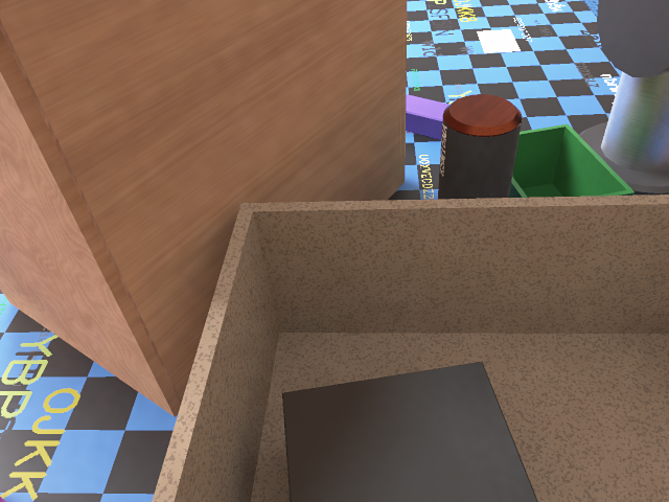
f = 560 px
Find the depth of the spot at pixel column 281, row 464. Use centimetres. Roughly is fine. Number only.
35
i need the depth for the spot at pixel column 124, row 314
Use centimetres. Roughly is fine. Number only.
31
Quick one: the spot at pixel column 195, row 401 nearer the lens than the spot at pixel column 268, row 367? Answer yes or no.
Yes.
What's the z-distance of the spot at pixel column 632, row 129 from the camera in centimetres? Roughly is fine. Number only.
46
